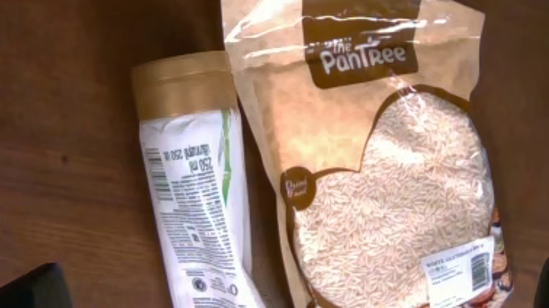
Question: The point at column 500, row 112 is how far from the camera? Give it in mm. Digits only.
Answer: 310

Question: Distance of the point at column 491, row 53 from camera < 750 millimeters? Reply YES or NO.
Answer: YES

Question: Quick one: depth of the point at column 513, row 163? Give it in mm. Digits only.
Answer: 315

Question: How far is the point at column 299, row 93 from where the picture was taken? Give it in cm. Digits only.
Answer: 26.0

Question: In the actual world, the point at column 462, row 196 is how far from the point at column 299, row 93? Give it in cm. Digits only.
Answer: 11.8

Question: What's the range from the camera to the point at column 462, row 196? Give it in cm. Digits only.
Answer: 28.1

